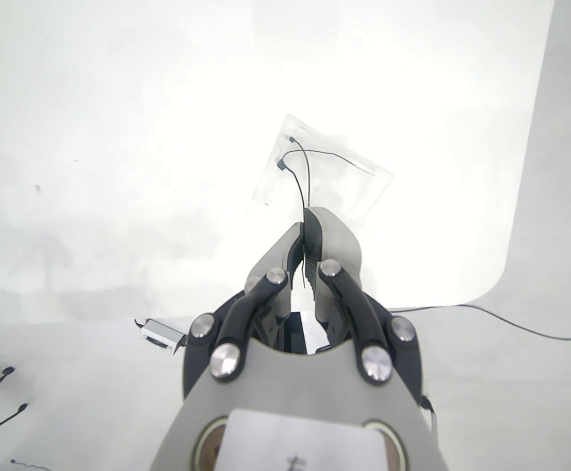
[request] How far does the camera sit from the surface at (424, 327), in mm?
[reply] 1081 millimetres
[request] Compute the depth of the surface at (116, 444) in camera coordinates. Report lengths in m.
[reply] 2.046 metres
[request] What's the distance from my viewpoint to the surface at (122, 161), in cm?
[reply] 21.6 centimetres
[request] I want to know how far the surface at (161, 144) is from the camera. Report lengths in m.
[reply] 0.204 metres
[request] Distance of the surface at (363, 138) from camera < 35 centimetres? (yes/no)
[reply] yes
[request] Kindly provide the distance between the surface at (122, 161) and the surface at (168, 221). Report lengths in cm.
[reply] 7.7 centimetres
